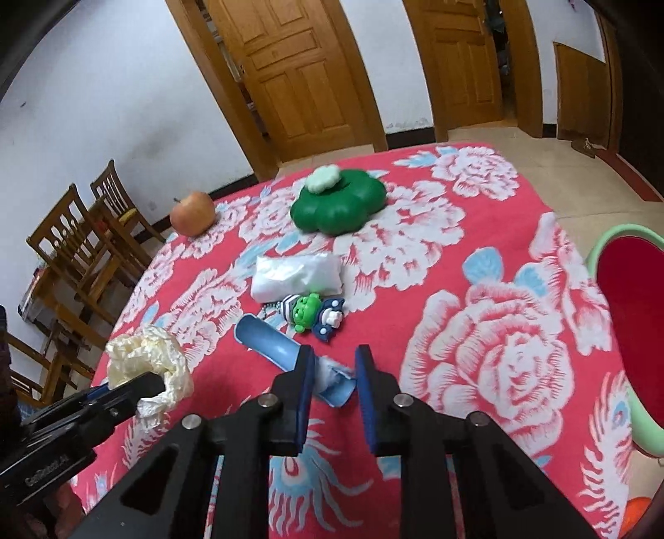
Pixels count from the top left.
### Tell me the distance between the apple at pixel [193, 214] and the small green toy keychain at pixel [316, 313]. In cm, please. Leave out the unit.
26.5

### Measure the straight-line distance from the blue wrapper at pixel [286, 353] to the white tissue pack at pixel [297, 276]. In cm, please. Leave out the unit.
6.0

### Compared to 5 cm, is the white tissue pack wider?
No

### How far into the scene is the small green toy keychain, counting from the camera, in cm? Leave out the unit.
16.4

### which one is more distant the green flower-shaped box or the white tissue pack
green flower-shaped box

